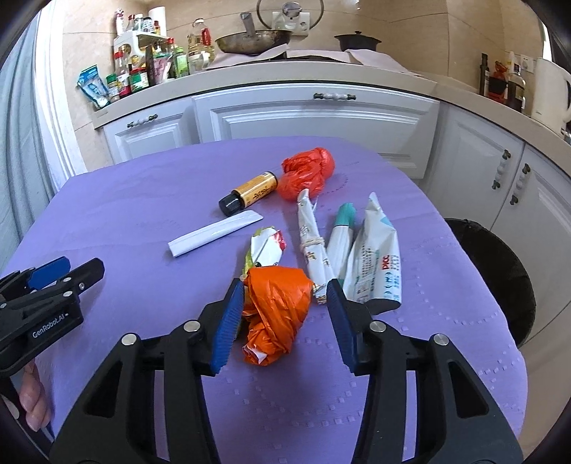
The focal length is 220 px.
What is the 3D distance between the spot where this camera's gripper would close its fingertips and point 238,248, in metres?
0.076

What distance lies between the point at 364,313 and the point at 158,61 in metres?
0.915

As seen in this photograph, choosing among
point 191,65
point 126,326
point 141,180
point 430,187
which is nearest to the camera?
point 126,326

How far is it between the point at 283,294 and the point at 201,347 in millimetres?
53

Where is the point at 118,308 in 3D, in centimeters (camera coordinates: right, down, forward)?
(-14.1, 6.6, 13.7)

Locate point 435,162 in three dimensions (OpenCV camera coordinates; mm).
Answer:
(551, -249, 650)

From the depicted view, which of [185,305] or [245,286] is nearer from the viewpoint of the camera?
[245,286]

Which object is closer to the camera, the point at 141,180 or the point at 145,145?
the point at 141,180

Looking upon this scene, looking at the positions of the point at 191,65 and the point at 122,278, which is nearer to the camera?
the point at 122,278

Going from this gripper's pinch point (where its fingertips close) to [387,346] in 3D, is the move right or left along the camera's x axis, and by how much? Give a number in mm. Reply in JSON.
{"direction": "right", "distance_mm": 34}

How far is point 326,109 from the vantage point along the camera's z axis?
54.2 cm

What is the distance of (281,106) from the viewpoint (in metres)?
0.533

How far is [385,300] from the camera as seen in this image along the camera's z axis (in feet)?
0.390

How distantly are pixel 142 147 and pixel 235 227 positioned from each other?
2.124ft

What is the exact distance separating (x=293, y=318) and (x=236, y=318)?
0.030 metres

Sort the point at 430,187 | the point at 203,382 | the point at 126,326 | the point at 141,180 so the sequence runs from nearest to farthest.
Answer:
1. the point at 203,382
2. the point at 126,326
3. the point at 141,180
4. the point at 430,187

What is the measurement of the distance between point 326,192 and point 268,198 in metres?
0.067

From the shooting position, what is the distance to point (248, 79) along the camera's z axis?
1.629 ft

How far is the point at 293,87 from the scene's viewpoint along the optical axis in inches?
19.54

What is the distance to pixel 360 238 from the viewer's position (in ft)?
0.559

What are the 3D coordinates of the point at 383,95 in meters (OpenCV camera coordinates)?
(0.286, -0.394, 0.510)

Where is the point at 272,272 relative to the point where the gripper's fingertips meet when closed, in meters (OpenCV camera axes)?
(-0.009, -0.013, -0.009)

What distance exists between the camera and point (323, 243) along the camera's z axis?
0.173 metres

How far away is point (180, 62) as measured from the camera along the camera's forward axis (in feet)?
1.957

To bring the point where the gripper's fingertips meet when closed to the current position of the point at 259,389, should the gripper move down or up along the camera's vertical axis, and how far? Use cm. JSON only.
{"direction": "down", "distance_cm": 5.4}

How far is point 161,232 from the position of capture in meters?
0.210

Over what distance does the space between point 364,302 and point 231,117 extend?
0.583 m
